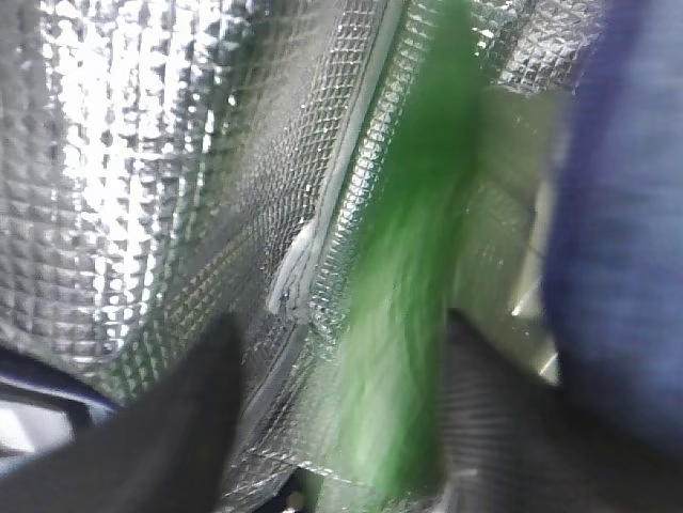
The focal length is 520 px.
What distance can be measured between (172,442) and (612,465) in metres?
0.057

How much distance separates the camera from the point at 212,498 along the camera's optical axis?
0.317 feet

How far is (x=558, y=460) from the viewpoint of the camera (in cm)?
6.6

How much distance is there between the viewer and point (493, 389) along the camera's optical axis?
0.086 metres

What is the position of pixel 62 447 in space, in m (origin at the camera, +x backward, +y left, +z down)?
(-0.070, 0.037, 0.028)

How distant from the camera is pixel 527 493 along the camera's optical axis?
7.0 cm

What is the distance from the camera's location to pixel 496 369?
91 mm

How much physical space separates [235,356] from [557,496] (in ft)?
0.217

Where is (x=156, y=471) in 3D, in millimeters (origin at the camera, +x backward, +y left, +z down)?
(-66, 23, 29)

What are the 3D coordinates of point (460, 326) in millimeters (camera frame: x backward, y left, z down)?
(-107, -24, 18)

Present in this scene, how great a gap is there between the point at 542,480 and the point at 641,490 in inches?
0.43

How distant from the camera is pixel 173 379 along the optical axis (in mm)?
88

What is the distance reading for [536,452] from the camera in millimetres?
68

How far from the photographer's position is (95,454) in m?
0.067

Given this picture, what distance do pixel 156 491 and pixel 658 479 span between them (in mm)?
60

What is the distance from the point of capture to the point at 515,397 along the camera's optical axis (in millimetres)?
83
